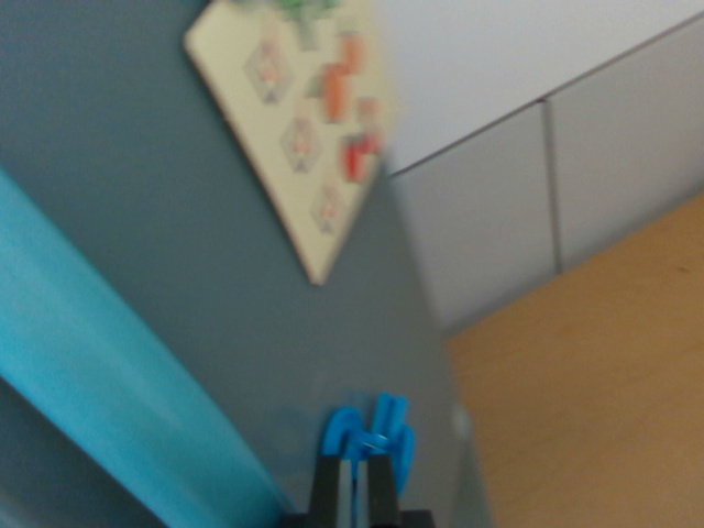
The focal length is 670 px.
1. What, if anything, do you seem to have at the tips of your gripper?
A blue looped object
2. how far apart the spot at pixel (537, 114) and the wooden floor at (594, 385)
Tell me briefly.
20.5 centimetres
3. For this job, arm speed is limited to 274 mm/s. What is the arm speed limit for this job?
The arm speed limit is 274 mm/s.
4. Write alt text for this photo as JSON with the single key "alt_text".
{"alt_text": "Tilted close-up of a dark grey surface with a cream picture card, a bright blue band and a blue looped object, beside white panels and a wood-coloured surface"}
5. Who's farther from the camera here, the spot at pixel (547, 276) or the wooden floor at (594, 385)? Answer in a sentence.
The spot at pixel (547, 276) is the farther one.
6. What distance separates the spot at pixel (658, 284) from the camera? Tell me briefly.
Roughly 55.8 centimetres.
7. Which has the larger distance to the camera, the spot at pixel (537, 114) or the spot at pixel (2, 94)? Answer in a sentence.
The spot at pixel (537, 114) is further away.
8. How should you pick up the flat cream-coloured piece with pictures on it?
Grip it gently by its edges
